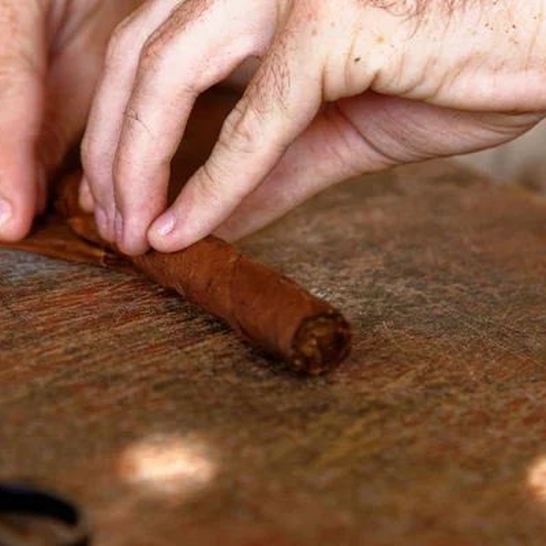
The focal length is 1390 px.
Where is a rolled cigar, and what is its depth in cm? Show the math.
Location: (238, 295)
Edges: (60, 199), (347, 352)
Size in pixels = √((347 − 60)² + (352 − 199)²) = 325 px
Real size ≈ 9.3 cm
Depth = focal length × real size ÷ size in pixels = 1390 × 9.3 ÷ 325 = 39.8 cm
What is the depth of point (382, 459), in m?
0.355
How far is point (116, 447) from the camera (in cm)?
35.3
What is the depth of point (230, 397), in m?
0.375
